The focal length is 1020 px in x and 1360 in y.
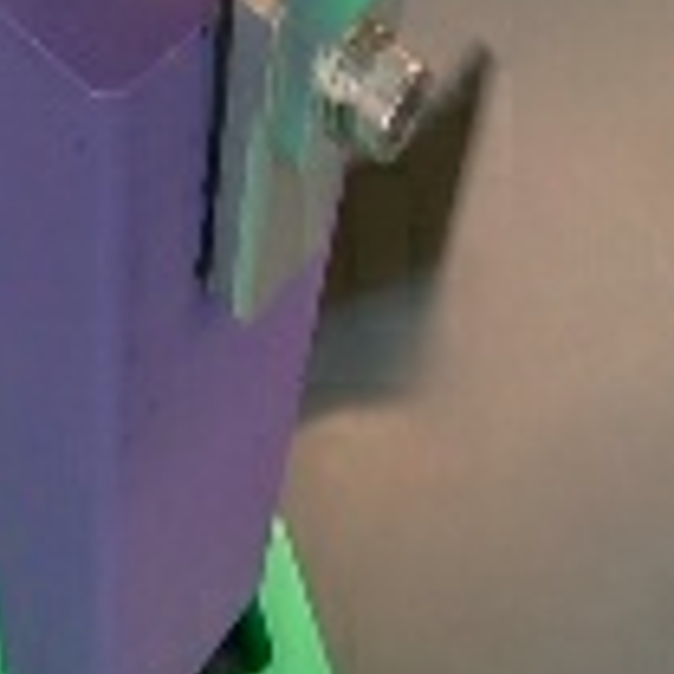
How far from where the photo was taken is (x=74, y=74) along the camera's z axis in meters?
0.113

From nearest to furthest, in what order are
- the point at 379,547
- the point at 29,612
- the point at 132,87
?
the point at 132,87 → the point at 29,612 → the point at 379,547

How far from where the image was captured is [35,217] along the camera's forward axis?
5.15 inches

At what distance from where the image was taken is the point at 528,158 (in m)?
0.424

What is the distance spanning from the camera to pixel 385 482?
1.147 ft

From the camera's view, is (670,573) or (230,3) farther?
(670,573)

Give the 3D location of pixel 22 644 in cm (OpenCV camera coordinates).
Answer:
(-6.7, 4.9, 20.7)

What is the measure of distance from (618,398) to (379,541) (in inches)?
3.79

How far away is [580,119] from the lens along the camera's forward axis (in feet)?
1.432

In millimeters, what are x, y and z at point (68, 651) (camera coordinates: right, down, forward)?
(-53, 47, 194)

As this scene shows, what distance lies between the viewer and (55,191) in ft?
0.414

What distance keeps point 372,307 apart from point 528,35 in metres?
0.133

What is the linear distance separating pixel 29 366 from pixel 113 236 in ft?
0.106

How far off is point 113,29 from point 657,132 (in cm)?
35.5

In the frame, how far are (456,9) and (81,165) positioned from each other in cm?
36.0

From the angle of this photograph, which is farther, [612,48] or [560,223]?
[612,48]

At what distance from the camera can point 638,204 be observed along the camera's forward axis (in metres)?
0.418

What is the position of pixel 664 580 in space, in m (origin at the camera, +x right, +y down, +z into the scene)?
(0.101, 0.058, 0.346)

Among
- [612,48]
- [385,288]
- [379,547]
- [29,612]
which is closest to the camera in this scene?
[29,612]

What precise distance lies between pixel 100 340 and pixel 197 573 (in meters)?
0.077

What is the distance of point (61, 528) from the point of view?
0.171 metres

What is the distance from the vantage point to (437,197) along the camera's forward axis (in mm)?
365

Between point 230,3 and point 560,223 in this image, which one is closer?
point 230,3
